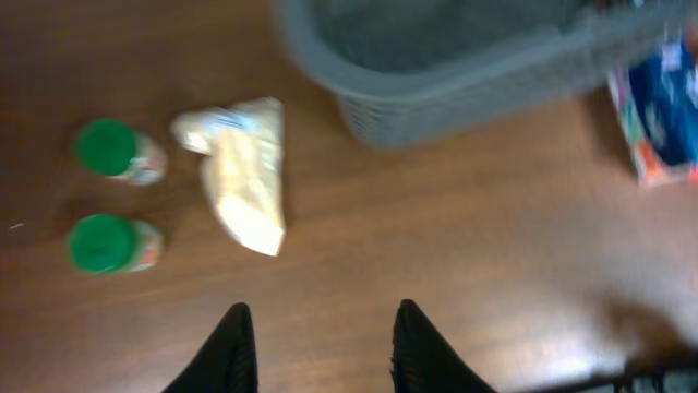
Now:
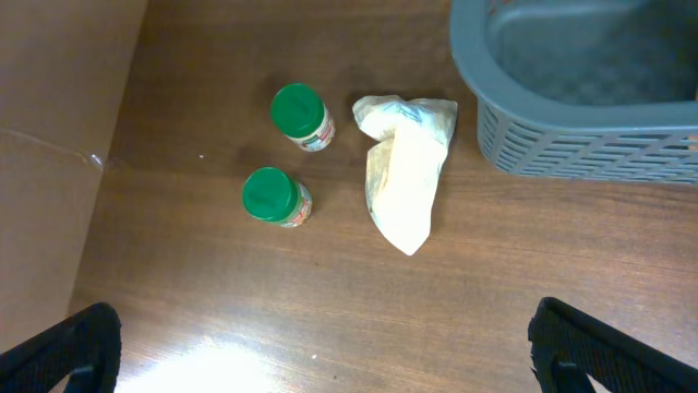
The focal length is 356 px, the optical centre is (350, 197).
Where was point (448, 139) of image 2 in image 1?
[280, 136]
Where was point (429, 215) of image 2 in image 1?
[276, 213]
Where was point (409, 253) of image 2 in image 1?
[273, 254]
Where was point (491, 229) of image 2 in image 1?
[339, 208]
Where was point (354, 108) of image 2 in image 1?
[173, 129]
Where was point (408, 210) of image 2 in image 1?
[255, 214]
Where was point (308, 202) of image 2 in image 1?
[155, 237]
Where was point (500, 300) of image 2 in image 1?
[364, 268]
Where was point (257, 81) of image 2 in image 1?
[63, 126]
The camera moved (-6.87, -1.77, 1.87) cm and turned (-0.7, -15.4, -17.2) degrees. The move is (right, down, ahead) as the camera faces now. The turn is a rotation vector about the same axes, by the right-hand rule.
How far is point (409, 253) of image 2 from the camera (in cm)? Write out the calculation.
Same point in image 1: (273, 254)
Lens distortion: small
Without the rotation = (273, 254) rotated by (0.7, 15.4, 17.2) degrees = (356, 238)
Parallax in x = 356 - 409 = -53 px
Pixels from centre = 356 - 350 = 6 px
Depth = (focal length · move right - pixels from centre · move ahead) / parallax = (356 · (-6.87) - 6 · 1.87) / (-53) = (-2445.72 - 11.22) / (-53) = -2456.94 / (-53) = 46.4 cm
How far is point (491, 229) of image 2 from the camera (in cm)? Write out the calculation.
Same point in image 1: (339, 208)
Lens distortion: small
Without the rotation = (339, 208) rotated by (0.7, 15.4, 17.2) degrees = (433, 215)
Parallax in x = 433 - 491 = -58 px
Pixels from centre = 433 - 350 = 83 px
Depth = (focal length · move right - pixels from centre · move ahead) / parallax = (356 · (-6.87) - 83 · 1.87) / (-58) = (-2445.72 - 155.21) / (-58) = -2600.93 / (-58) = 44.8 cm
